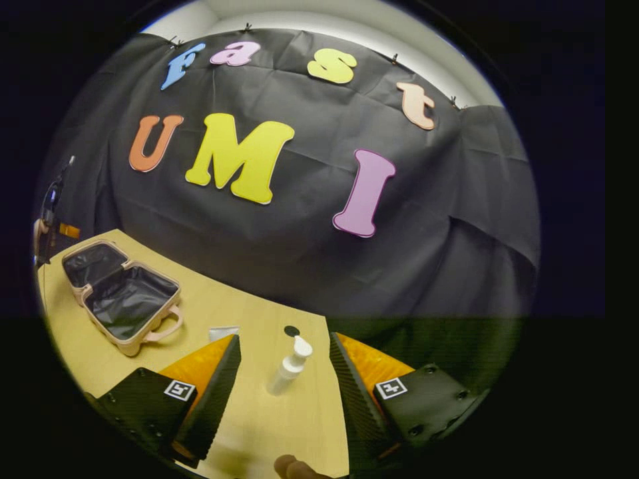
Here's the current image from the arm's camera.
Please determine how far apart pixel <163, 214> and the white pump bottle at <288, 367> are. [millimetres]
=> 746
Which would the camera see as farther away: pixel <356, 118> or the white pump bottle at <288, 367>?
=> pixel <356, 118>
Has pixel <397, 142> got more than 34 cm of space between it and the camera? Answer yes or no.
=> yes
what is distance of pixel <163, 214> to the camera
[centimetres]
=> 67.7
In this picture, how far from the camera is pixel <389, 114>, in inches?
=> 26.7
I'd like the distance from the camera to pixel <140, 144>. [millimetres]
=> 603
